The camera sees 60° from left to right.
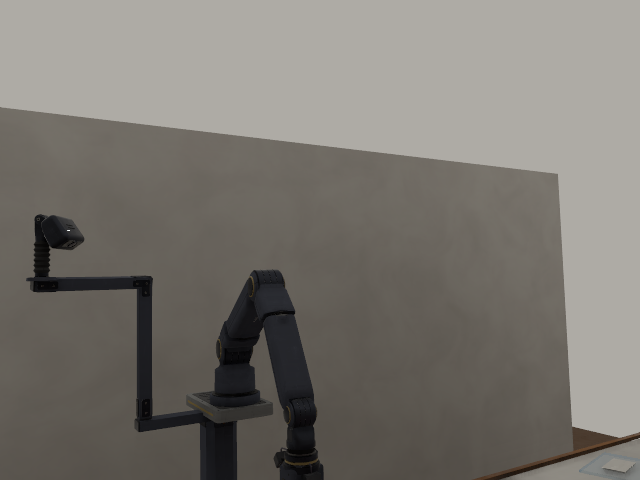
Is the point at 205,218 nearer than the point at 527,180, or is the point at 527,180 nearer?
the point at 205,218

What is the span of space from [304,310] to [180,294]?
2.212 ft

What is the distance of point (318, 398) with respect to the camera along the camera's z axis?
2947mm

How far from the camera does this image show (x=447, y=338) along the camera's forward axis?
3440mm

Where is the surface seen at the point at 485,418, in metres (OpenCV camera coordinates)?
(1.062, 1.145, 3.553)

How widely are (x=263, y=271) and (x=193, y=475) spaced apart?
1.779 metres

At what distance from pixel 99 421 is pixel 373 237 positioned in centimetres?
170.3

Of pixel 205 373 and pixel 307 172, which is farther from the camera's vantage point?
pixel 307 172

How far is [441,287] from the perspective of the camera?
11.308 feet

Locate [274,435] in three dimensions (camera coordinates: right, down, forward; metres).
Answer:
(-0.230, 0.989, 2.803)

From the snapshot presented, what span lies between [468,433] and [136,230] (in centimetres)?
236.4

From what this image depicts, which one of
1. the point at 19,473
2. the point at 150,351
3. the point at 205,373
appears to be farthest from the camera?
the point at 205,373

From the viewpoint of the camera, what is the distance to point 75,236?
1246 mm

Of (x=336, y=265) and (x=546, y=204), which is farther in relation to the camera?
(x=546, y=204)

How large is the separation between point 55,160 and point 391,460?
2.355m

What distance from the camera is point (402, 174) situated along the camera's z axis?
3.355m

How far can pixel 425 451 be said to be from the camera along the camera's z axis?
328.6cm

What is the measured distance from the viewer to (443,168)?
353.1 cm

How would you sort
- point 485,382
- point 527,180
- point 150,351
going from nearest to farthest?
1. point 150,351
2. point 485,382
3. point 527,180

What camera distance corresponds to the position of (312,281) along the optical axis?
2982 mm

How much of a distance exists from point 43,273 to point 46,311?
4.019ft

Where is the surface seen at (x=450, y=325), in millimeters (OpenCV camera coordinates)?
(816, 534, 3461)

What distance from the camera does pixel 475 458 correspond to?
348.4cm
